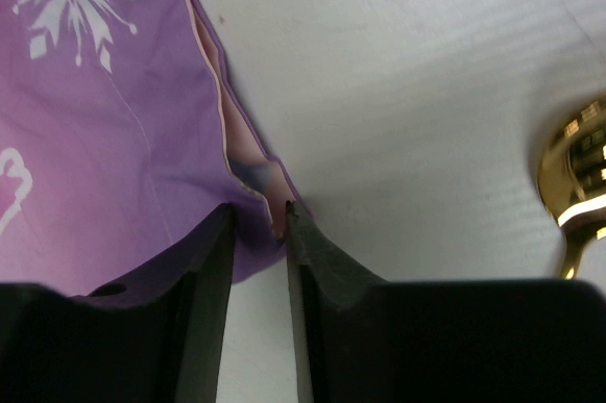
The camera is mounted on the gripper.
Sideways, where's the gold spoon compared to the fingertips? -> 9.4 cm to the right
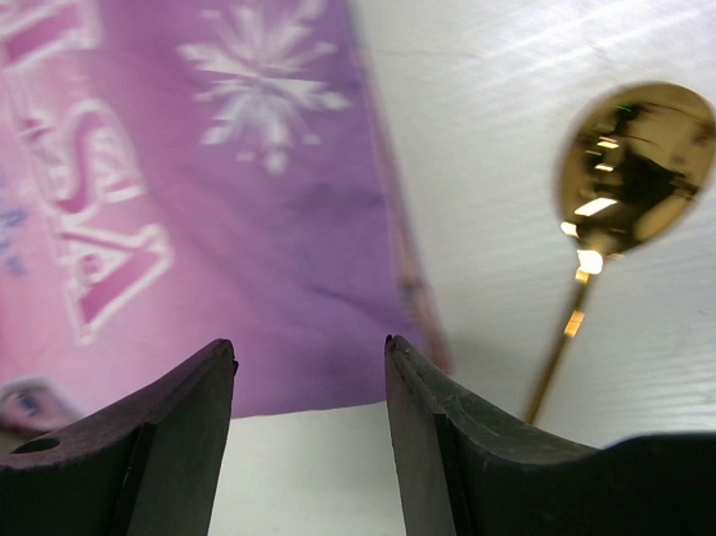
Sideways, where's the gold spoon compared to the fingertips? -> 10.3 cm to the right
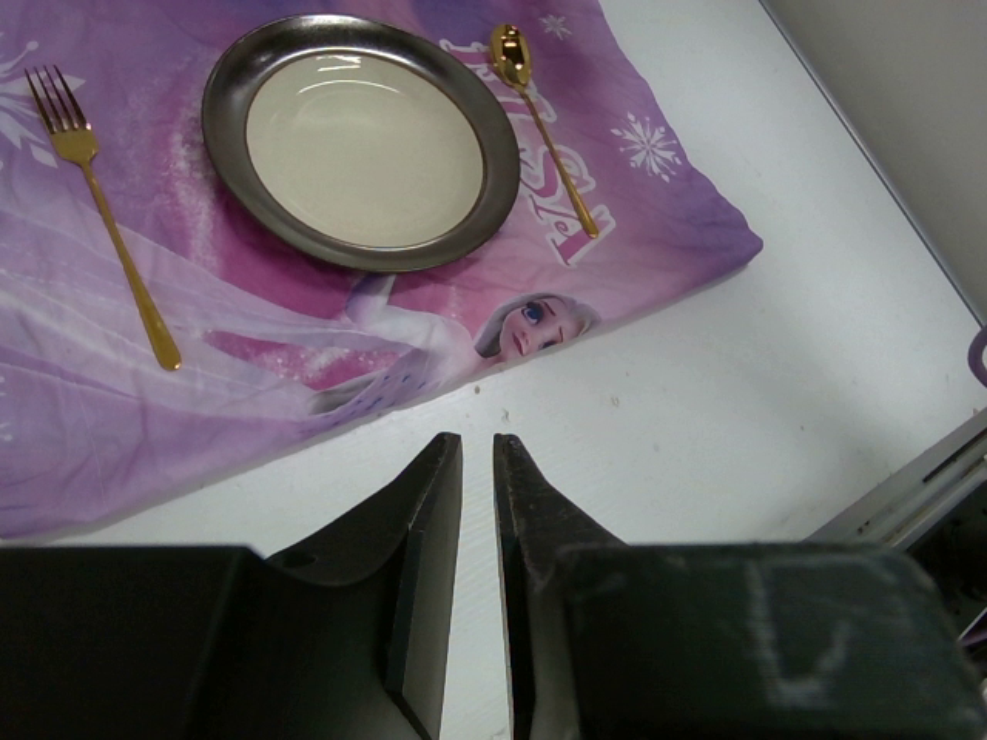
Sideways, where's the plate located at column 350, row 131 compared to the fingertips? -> 10.2 cm to the left
